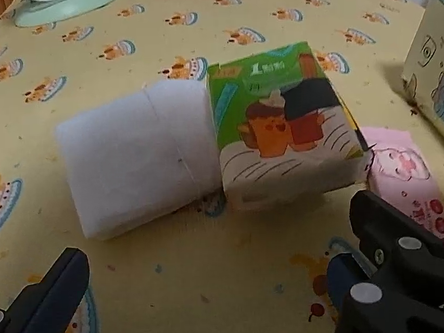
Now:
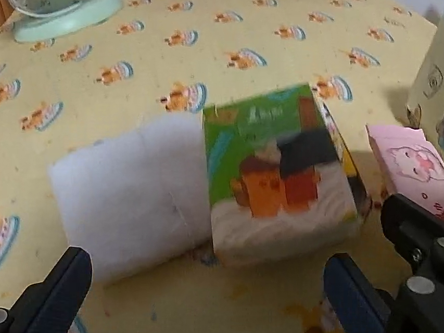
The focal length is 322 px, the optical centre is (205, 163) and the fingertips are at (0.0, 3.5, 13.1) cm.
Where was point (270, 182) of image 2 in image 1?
[276, 125]
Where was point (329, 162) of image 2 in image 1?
[331, 106]
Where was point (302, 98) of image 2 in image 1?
[302, 54]
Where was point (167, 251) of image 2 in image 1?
[173, 200]
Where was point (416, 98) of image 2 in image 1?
[411, 68]
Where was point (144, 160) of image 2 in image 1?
[150, 115]
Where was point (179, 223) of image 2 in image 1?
[185, 174]
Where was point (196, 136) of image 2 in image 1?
[200, 93]
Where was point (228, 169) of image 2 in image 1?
[234, 117]
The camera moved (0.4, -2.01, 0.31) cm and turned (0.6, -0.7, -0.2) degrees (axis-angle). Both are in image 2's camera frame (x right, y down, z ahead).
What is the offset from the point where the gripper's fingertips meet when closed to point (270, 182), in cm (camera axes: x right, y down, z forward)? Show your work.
In image 1: (276, 125)
Lens distortion: small
Without the rotation = (276, 125) rotated by (-0.6, 0.7, 0.2) degrees = (280, 129)
Disparity in y = 129 − 182 = -53 px
Pixels from centre = 129 − 163 = -34 px
Depth = (focal length × move down − pixels from centre × move ahead) / disparity = (322 × (-2.01) − (-34) × 0.31) / (-53) = (-647.22 − (-10.54)) / (-53) = -636.68 / (-53) = 12.0 cm
Right of the camera = (x − centre x) × depth / focal length = (270 − 205) × 12.0 / 322 = 2.4 cm
Down from the camera = (y − centre y) × depth / focal length = (182 − 163) × 12.0 / 322 = 0.7 cm
Offset = (right, down, depth) − fingertips = (2.4, 0.7, 12.0) − (0.0, 3.5, 13.1) = (2.4, -2.8, -1.1) cm
Between the fingers? no
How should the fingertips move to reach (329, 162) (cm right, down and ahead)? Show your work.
In image 1: (331, 106)
Lens distortion: large, but it has little effect on this depth
Without the rotation = (331, 106) rotated by (-0.6, 0.7, 0.2) degrees = (336, 110)
Disparity in y = 110 − 162 = -52 px
Pixels from centre = 110 − 163 = -53 px
Depth = (focal length × move down − pixels from centre × move ahead) / disparity = (322 × (-2.01) − (-53) × 0.31) / (-52) = (-647.22 − (-16.43)) / (-52) = -630.79 / (-52) = 12.1 cm
Right of the camera ≈ 4.9 cm
Down from the camera ≈ 0.0 cm
Offset = (right, down, depth) − fingertips = (4.9, 0.0, 12.1) − (0.0, 3.5, 13.1) = (4.9, -3.5, -1.0) cm
Between the fingers? no
